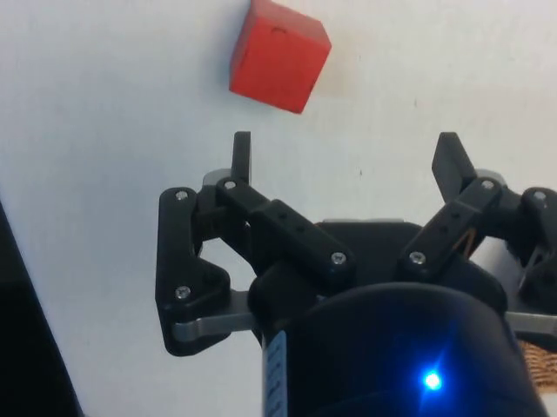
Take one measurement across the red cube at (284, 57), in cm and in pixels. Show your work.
Real size: about 5.8 cm
Opposite edges: (238, 41), (321, 70)
Size in pixels = sqrt((321 - 238)^2 + (70 - 41)^2) = 88 px
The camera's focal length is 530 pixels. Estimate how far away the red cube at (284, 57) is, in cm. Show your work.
Depth = focal length * real size / size in pixels = 530 * 5.8 / 88 = 34.9 cm
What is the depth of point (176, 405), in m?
0.607
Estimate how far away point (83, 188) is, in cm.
42.9
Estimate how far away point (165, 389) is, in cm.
58.9
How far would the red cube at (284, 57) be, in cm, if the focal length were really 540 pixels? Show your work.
Depth = focal length * real size / size in pixels = 540 * 5.8 / 88 = 35.6 cm
